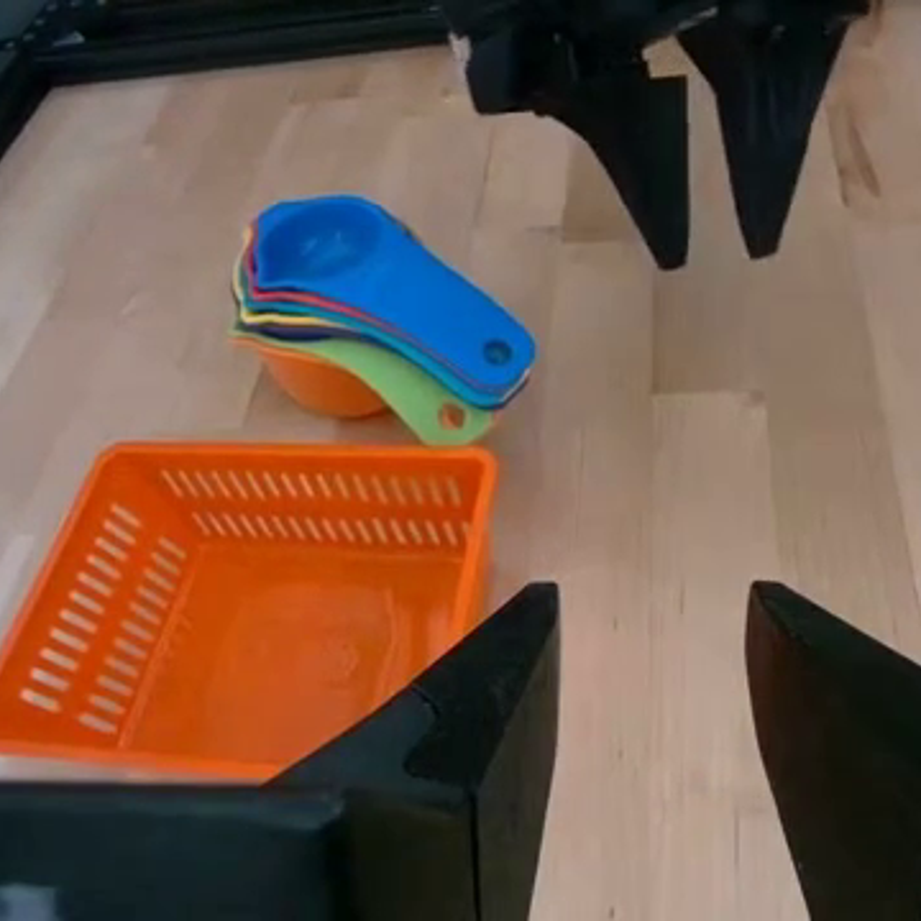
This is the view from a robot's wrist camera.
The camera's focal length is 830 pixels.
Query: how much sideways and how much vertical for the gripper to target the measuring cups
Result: 8.6 centimetres to the left / 0.2 centimetres up
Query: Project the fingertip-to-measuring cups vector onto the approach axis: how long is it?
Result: 21.7 centimetres
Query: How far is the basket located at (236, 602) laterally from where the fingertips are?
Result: 14.3 centimetres to the left
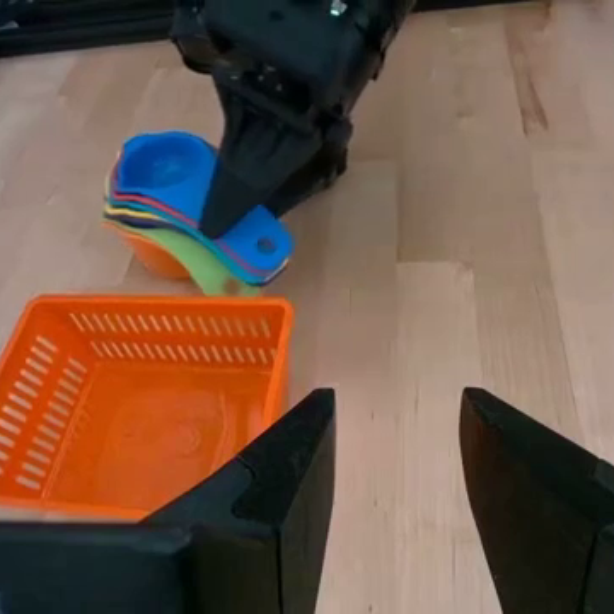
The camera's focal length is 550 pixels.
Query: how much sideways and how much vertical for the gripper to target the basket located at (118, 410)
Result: 14.3 centimetres to the left / 10.8 centimetres down
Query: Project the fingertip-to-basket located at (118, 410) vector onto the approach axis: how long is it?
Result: 18.7 centimetres
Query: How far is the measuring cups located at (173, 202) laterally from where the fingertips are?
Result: 10.8 centimetres to the left
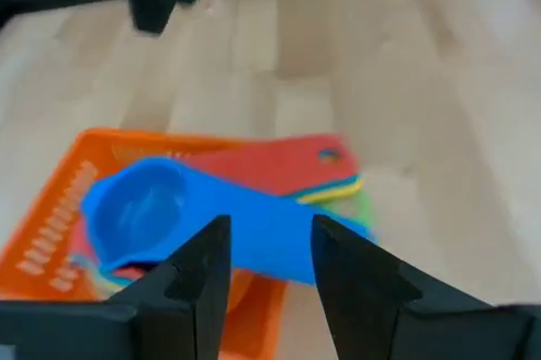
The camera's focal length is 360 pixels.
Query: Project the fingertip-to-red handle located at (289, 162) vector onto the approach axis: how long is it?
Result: 6.3 centimetres
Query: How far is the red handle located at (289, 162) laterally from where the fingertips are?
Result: 1.4 centimetres to the right
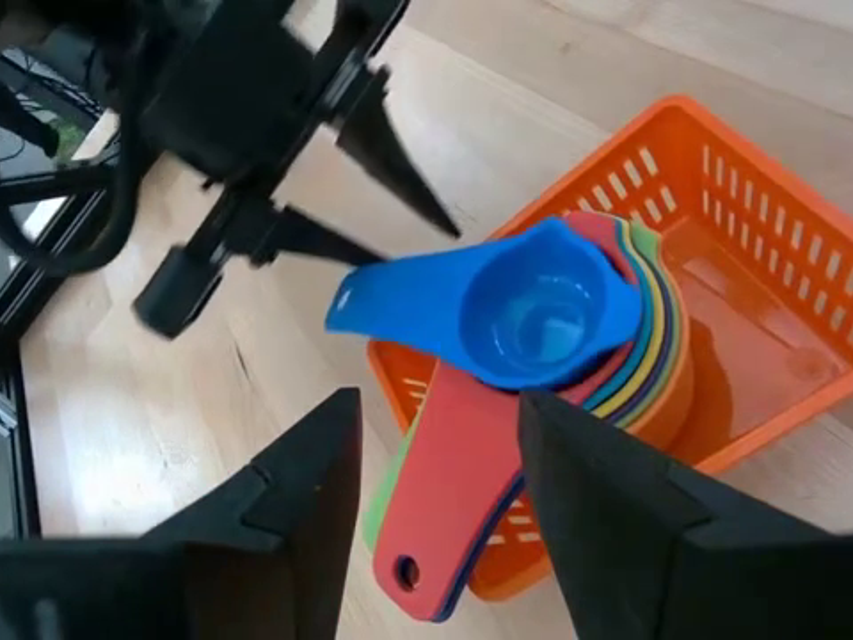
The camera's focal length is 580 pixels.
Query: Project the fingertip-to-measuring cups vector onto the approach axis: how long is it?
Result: 5.3 centimetres
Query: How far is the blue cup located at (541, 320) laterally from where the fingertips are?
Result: 3.5 centimetres to the right
